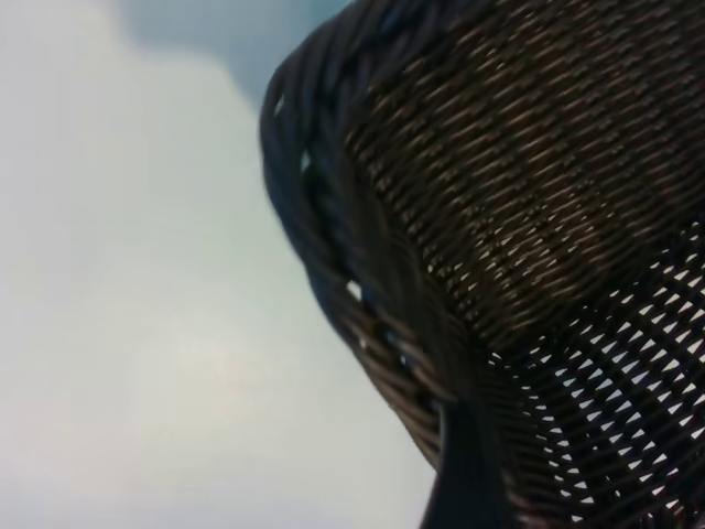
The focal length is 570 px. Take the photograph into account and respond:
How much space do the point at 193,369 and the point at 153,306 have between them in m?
0.031

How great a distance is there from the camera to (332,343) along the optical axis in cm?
23.8

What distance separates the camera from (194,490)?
24.5 centimetres

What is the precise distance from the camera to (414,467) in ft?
0.882

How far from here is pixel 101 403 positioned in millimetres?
222

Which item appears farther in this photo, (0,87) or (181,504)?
(181,504)

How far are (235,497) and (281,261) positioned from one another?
4.35 inches

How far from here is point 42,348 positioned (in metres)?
0.210

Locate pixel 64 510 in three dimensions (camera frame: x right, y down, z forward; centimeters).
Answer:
(-12.0, 10.6, 23.3)

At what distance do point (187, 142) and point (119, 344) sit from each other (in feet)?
0.267

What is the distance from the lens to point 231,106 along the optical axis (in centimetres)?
20.0

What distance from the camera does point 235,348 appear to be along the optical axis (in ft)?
0.749

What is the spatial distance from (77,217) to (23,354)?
56mm

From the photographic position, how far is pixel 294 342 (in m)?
0.234

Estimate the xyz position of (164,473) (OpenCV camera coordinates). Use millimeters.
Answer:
(-81, 93, 238)

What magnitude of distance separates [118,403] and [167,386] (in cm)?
2.0

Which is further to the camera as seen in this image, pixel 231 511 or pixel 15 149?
pixel 231 511

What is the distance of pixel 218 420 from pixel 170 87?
0.133 metres

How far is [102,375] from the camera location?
219 mm

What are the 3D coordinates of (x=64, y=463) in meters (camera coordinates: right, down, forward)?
(-0.116, 0.084, 0.226)

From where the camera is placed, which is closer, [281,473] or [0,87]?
[0,87]
